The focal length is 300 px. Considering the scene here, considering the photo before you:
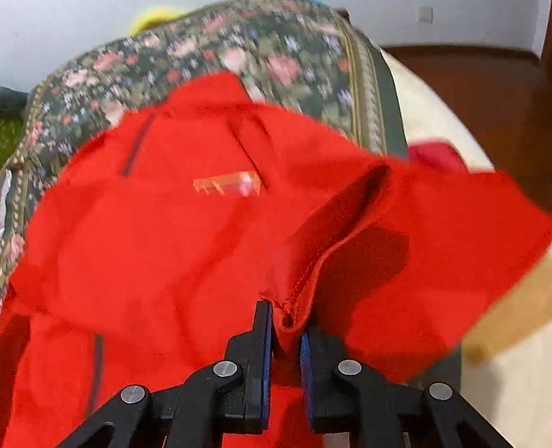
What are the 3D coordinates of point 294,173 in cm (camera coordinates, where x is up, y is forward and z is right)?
(3.7, 21.4, 1.3)

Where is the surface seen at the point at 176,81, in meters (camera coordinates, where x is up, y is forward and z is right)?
(0.217, 0.390, -0.149)

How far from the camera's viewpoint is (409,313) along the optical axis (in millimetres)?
155

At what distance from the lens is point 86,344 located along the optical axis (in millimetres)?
206

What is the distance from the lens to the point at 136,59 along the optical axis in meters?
0.483

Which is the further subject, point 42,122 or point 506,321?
point 42,122

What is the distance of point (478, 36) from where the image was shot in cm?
109.2

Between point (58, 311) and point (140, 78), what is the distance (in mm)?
425

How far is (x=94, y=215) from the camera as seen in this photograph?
0.262 m

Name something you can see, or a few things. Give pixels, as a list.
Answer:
- tan-and-cream blanket (540, 353)

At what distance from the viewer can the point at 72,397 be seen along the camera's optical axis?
7.05 inches

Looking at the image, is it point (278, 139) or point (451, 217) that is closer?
point (451, 217)

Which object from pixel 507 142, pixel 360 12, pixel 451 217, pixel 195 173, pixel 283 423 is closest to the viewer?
pixel 283 423

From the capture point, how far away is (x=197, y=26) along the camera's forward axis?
47.7 cm

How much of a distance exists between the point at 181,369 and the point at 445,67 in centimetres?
161.0

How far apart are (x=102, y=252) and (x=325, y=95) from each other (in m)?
0.320

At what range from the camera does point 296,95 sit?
1.195 feet

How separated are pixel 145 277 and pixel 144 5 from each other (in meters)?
1.324
